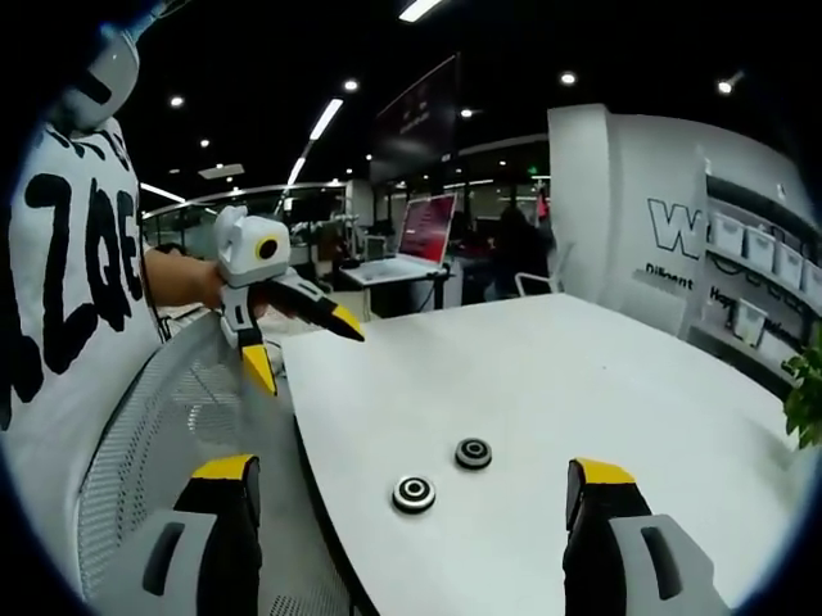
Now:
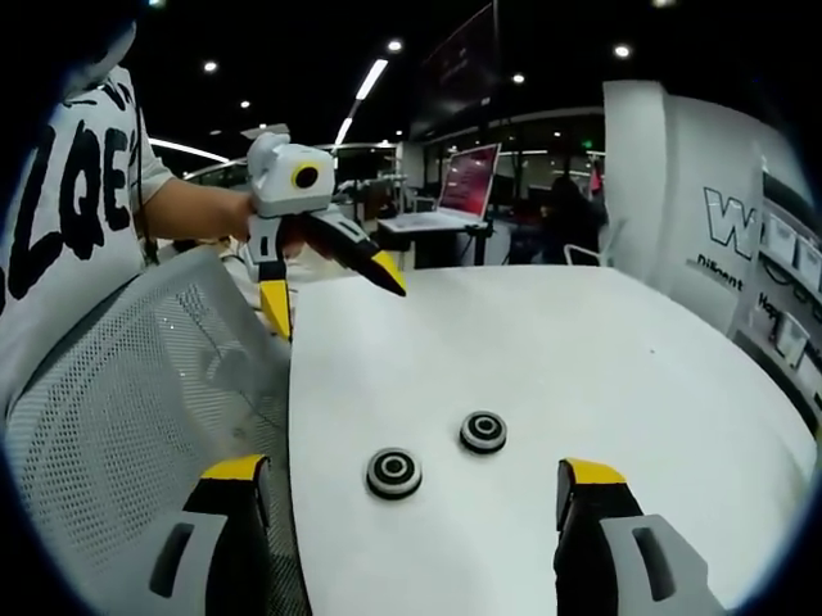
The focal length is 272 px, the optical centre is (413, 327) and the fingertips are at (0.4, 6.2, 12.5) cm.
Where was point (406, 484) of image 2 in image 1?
[425, 500]
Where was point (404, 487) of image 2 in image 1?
[423, 503]
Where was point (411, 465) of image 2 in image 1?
[427, 485]
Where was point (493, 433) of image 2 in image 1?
[482, 453]
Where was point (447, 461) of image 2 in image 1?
[449, 479]
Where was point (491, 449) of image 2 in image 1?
[482, 466]
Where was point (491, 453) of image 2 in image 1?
[482, 469]
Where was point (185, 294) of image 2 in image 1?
[199, 364]
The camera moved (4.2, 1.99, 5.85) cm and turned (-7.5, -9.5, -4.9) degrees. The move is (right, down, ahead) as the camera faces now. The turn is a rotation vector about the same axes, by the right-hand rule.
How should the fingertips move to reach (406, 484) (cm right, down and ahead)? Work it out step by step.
Same point in image 1: (425, 500)
Lens distortion: large, but it mostly cancels out here
With the camera's turn undone = (425, 500) rotated by (7.5, 9.5, 4.9) degrees = (456, 458)
Shift in x = 456 - 406 = 50 px
Pixels from centre = 456 - 413 = 43 px
Depth = (focal length * move right - pixels from centre * move ahead) / shift = (272 * 4.2 - 43 * 5.85) / 50 = (1142.4 - 251.55) / 50 = 890.85 / 50 = 17.8 cm
Right of the camera: about -0.5 cm
Down from the camera: about 11.7 cm
From the fingertips = (right, down, depth) - fingertips = (-0.5, 11.7, 17.8) - (0.4, 6.2, 12.5) = (-0.9, 5.5, 5.3) cm
Would closing now pinch that exact spot? no
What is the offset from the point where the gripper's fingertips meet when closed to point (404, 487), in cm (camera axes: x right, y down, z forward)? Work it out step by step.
Same point in image 1: (423, 503)
Lens distortion: large, but it mostly cancels out here
With the camera's turn undone = (423, 503) rotated by (7.5, 9.5, 4.9) degrees = (454, 460)
Shift in x = 454 - 404 = 50 px
Pixels from centre = 454 - 413 = 41 px
Depth = (focal length * move right - pixels from centre * move ahead) / shift = (272 * 4.2 - 41 * 5.85) / 50 = (1142.4 - 239.85) / 50 = 902.55 / 50 = 18.1 cm
Right of the camera: about -0.7 cm
Down from the camera: about 12.2 cm
From the fingertips = (right, down, depth) - fingertips = (-0.7, 12.2, 18.1) - (0.4, 6.2, 12.5) = (-1.1, 6.0, 5.6) cm
Would closing now pinch that exact spot? no
